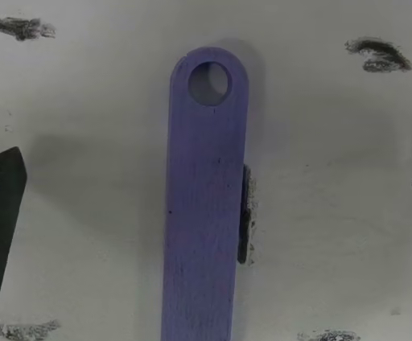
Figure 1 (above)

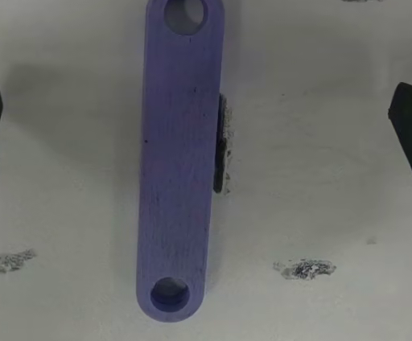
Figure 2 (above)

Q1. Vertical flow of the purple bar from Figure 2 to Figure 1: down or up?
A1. down

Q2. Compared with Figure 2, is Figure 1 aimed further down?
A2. no

